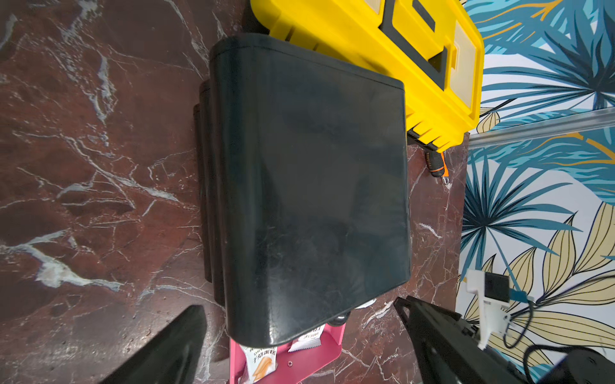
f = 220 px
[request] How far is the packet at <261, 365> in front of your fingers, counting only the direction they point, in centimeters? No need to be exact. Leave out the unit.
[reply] 9
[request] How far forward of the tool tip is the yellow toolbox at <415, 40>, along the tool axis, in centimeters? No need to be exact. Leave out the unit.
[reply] 24
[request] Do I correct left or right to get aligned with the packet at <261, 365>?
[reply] left
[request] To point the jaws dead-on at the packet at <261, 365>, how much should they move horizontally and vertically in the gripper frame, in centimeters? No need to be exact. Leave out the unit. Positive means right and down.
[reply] (-6, 22)
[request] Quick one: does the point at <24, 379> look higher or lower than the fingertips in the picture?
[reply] Lower.
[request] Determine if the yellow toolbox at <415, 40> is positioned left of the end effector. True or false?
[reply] False.
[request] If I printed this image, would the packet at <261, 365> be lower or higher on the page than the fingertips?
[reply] Lower.
